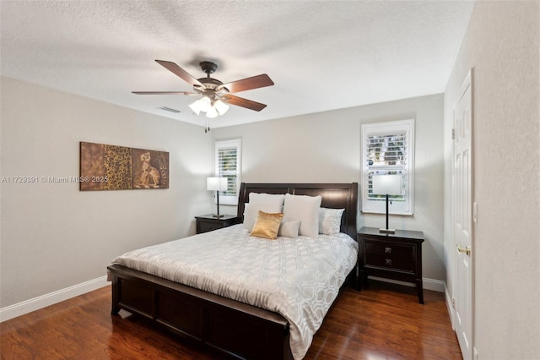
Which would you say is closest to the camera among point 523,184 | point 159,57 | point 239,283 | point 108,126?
point 523,184

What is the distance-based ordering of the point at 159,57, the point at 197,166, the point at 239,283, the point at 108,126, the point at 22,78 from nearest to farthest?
1. the point at 239,283
2. the point at 159,57
3. the point at 22,78
4. the point at 108,126
5. the point at 197,166

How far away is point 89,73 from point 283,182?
120 inches

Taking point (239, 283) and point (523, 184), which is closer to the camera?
point (523, 184)

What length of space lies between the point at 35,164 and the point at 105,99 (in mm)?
1175

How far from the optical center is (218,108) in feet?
8.26

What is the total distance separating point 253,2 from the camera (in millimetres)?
1672

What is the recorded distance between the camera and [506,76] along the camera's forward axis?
3.71 feet

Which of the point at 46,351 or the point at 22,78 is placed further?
the point at 22,78

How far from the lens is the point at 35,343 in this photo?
7.71ft

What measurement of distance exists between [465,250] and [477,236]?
1.11 feet

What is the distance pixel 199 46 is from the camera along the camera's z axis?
2.17 meters

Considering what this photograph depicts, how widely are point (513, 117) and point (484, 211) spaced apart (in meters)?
0.62

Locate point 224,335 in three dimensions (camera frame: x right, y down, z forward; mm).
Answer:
(-358, 1212, 2000)

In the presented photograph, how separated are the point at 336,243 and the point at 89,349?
2.62 metres

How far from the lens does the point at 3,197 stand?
9.15 feet

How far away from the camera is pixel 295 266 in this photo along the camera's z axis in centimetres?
228

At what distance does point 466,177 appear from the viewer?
1964mm

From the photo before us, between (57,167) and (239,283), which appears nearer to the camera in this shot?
(239,283)

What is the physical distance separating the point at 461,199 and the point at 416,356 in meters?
1.36

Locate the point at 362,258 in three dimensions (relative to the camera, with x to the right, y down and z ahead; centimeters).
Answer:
(120, 101, 334)

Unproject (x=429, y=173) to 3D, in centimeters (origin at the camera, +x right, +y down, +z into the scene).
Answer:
(212, -8, 341)

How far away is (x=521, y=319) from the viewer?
97 centimetres
